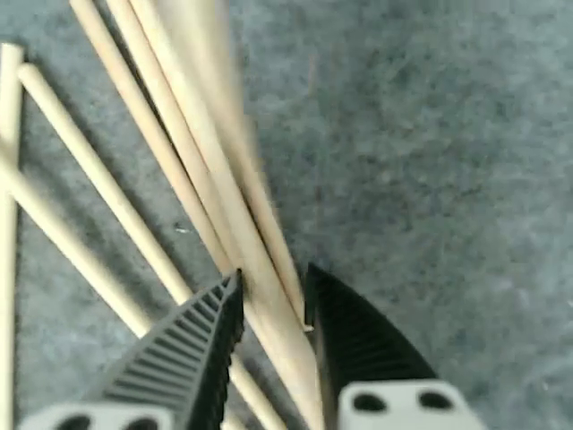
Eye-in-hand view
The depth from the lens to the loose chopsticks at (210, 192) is 12.3 centimeters.
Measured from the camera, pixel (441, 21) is 10.9 centimeters away.
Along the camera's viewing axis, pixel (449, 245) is 12.7 centimeters out.
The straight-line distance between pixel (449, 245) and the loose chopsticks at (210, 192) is 7.6 centimeters.
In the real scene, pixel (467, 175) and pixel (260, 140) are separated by 6.2 centimeters, point to point.
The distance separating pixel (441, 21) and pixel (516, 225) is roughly 6.3 centimeters.
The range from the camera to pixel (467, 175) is 12.0 centimeters.
